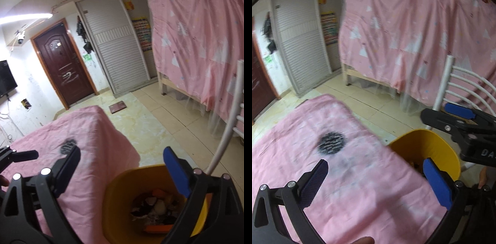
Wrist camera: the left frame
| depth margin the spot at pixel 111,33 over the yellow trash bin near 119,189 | 1227 millimetres |
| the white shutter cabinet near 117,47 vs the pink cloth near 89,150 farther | the white shutter cabinet |
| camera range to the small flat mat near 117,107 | 1853 millimetres |
